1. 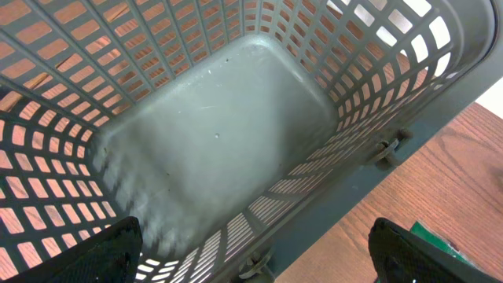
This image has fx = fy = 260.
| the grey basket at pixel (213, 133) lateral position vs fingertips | 0.062 m left. |
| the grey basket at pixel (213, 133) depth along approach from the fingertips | 0.295 m. |
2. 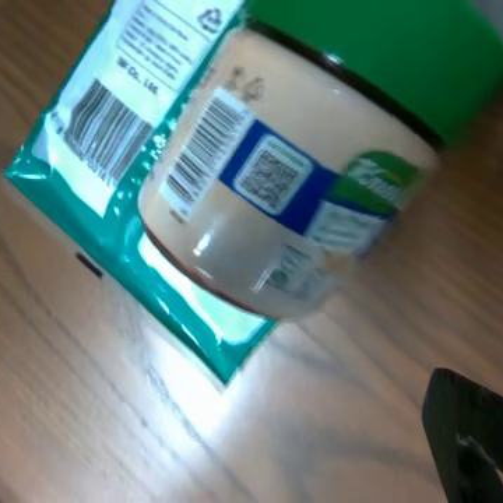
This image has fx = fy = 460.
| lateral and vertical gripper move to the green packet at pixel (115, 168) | 0.030 m left, 0.024 m up. |
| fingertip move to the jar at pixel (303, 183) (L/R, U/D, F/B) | 0.027 m right, 0.042 m up, 0.029 m forward. |
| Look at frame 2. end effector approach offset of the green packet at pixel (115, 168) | 0.111 m. |
